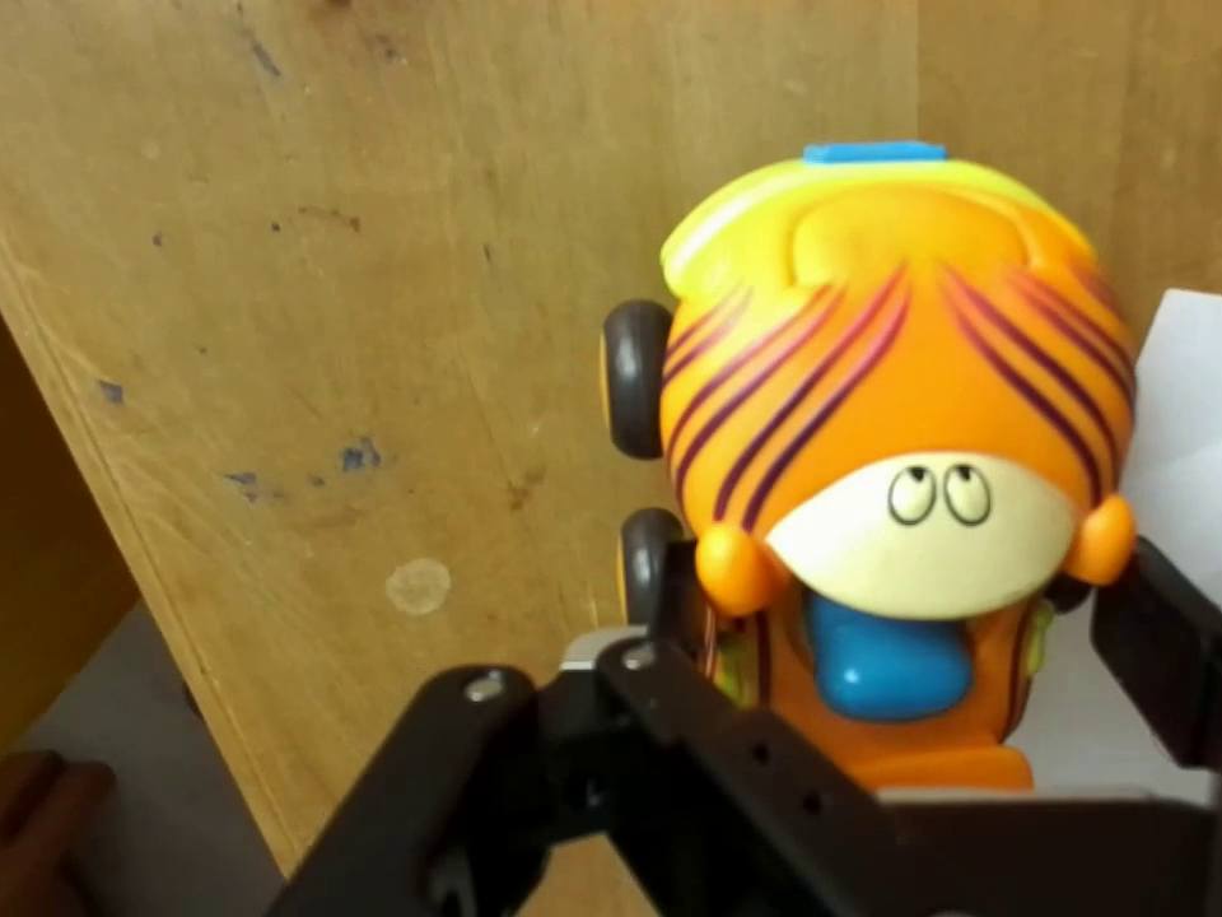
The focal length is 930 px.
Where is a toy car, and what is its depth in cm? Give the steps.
Pixel: (870, 392)
Edge pixels: (665, 465), (1122, 465)
Size in pixels = 1122 − 665 = 457 px
Actual size ≈ 7.0 cm
Distance from the camera = focal length × actual size ÷ size in pixels = 930 × 7.0 ÷ 457 = 14.2 cm
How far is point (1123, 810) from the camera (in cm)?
9.4
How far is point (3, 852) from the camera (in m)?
1.09
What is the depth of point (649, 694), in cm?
11.2
